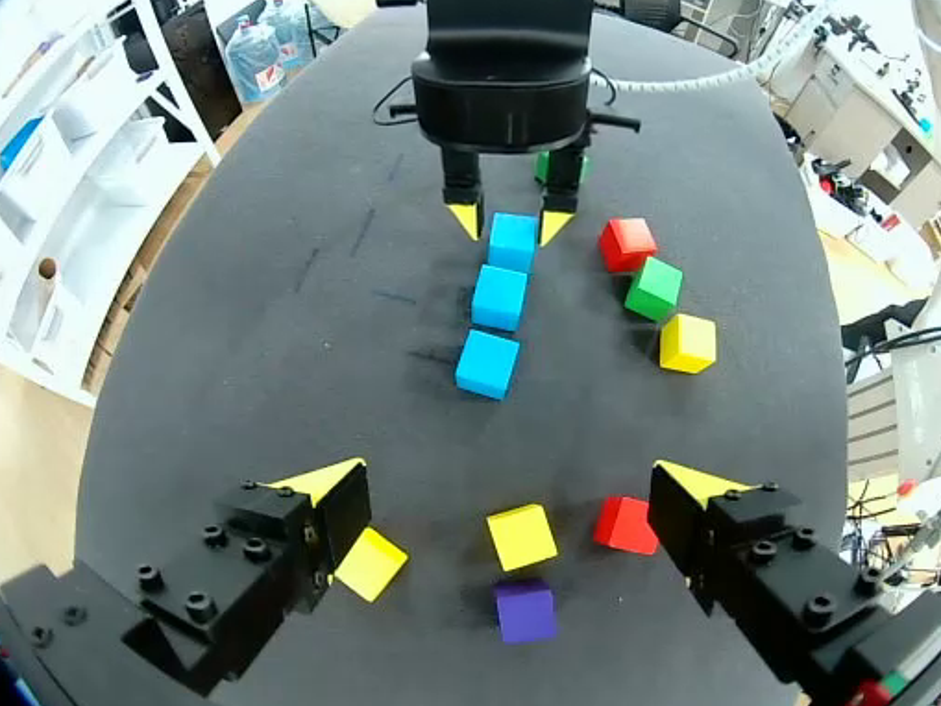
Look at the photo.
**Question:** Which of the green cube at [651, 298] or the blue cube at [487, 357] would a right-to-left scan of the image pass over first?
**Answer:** The green cube.

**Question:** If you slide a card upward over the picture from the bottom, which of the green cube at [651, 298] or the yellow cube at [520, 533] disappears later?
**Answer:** The green cube.

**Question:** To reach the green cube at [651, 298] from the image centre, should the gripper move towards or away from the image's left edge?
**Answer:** Away from.

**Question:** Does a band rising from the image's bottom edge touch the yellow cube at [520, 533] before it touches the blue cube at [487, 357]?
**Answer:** Yes.

